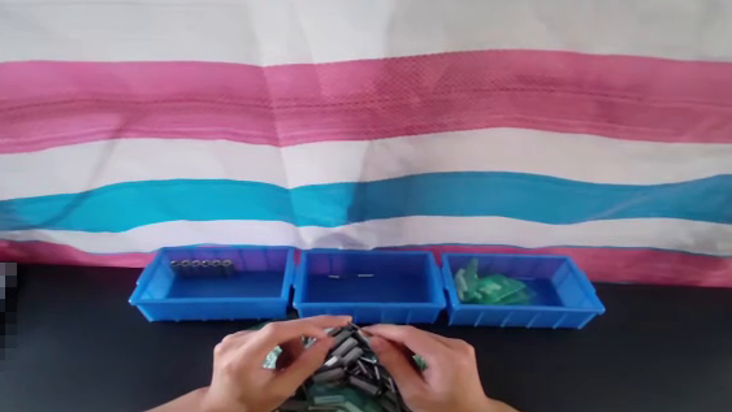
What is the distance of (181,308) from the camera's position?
389 mm

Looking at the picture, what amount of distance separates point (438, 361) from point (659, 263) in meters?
0.35

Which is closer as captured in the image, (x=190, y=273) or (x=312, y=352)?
(x=312, y=352)

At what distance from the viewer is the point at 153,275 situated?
1.341 ft

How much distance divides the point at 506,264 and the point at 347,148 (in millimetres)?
275

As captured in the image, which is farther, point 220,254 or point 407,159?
point 220,254

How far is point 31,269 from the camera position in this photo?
1.565 ft

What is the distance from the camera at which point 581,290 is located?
41.7 cm

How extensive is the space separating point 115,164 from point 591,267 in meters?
0.52

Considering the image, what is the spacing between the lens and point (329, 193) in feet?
1.19

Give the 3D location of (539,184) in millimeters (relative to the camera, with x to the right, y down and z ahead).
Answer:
(156, -25, 373)

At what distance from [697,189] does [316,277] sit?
39.6cm

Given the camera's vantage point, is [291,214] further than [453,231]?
No

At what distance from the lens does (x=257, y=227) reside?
459mm

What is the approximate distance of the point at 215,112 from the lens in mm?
277

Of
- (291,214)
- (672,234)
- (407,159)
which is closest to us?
(407,159)

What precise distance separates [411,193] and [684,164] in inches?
8.93

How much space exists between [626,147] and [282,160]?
0.890ft

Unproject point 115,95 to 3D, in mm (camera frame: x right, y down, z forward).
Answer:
(-159, -92, 262)

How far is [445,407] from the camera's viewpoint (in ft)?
0.93

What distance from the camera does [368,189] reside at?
0.37 metres

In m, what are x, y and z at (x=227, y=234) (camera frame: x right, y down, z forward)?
(-0.157, 0.044, 0.455)

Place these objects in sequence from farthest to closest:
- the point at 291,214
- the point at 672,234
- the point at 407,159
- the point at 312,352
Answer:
the point at 672,234, the point at 291,214, the point at 407,159, the point at 312,352
